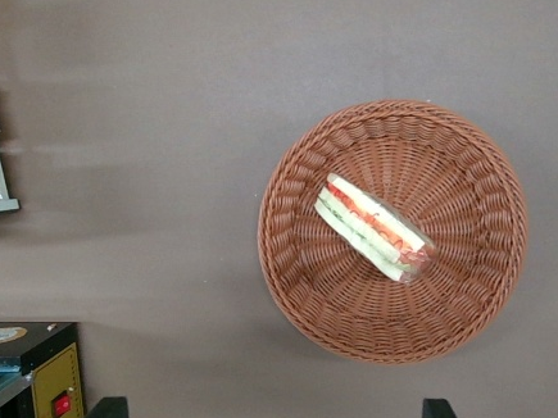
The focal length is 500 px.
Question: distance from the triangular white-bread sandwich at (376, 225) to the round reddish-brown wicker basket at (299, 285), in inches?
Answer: about 5.5 inches

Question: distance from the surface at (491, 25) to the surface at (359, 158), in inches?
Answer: about 8.2 inches

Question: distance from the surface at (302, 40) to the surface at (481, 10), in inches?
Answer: about 8.0 inches

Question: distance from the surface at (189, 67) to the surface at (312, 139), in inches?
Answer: about 7.0 inches

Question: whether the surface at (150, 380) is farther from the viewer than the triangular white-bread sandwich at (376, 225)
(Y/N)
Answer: Y

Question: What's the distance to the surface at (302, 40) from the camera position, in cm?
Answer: about 58.0 centimeters

